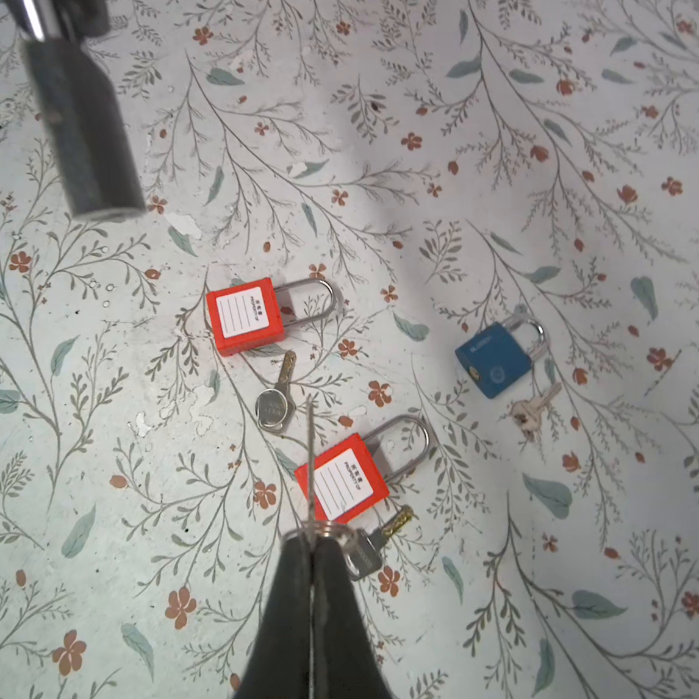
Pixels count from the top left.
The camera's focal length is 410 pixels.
[request] In a left-right flipped copy of this picture, which side would the blue padlock near <494, 358> be on relative to the red padlock near <351, 488>, left or right?
A) right
B) left
[reply] B
[request] A gripper sweeps horizontally across the image from the right edge to the left edge. Which does it pass first, the red padlock near <351, 488> or the blue padlock near <494, 358>?
A) the blue padlock
B) the red padlock
[reply] A
